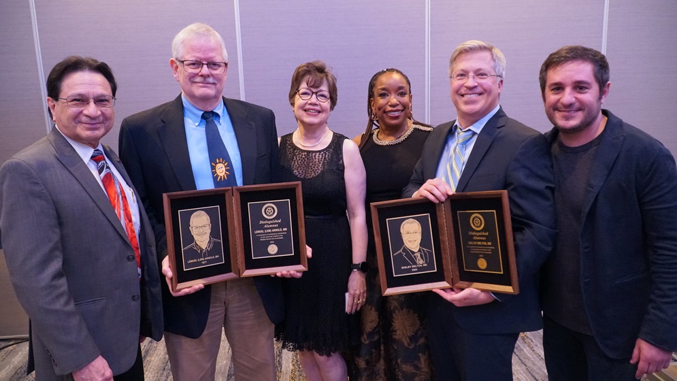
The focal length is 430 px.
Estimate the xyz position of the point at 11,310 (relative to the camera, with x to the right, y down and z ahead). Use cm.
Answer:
(-274, 101, 358)

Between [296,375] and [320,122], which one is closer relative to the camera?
[320,122]

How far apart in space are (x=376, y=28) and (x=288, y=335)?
2.42m

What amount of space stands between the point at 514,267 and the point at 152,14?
10.4 feet

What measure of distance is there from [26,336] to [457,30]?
172 inches

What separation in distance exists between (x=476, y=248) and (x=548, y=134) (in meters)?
0.57

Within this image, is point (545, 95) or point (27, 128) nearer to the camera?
point (545, 95)

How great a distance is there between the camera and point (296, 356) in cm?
315

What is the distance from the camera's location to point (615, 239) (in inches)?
59.2

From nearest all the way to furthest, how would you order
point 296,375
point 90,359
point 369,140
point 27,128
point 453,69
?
point 90,359, point 453,69, point 369,140, point 296,375, point 27,128

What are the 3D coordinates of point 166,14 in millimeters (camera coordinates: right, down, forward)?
(-1328, -1357, 3293)

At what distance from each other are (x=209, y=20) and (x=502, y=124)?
2.54 metres

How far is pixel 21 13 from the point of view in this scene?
3242mm

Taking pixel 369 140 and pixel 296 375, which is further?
pixel 296 375

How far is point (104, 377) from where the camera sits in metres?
1.46

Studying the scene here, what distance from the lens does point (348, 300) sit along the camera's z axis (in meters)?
2.05

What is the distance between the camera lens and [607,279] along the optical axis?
4.98 ft

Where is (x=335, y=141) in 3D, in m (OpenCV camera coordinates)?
(-0.02, -0.24, 2.08)

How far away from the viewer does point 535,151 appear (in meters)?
1.60

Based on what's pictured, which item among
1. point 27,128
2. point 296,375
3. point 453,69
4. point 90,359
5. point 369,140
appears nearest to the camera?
point 90,359

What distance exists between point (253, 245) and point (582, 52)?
56.1 inches

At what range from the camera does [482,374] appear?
5.29 feet

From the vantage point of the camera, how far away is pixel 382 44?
11.1 ft
